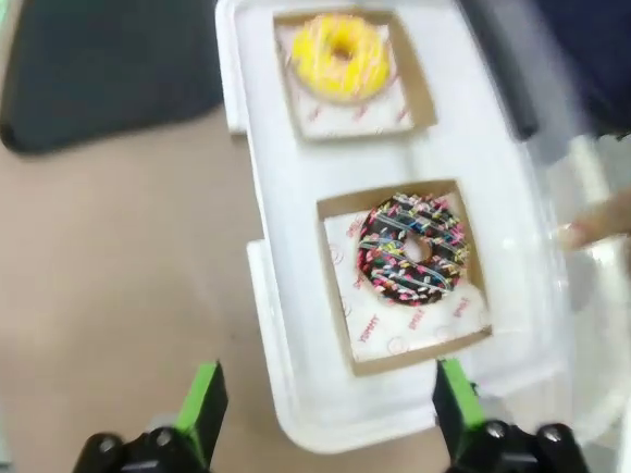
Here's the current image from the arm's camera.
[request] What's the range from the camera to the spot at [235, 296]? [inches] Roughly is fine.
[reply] 12
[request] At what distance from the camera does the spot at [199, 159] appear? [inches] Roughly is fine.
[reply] 13
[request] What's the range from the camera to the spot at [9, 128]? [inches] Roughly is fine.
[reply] 13
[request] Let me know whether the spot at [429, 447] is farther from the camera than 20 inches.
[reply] no
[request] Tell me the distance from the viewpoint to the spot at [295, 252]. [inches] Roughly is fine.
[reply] 12
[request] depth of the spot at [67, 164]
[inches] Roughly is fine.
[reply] 13
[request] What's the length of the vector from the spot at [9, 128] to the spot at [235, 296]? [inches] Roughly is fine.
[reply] 13
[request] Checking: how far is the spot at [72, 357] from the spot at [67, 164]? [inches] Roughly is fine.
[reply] 7
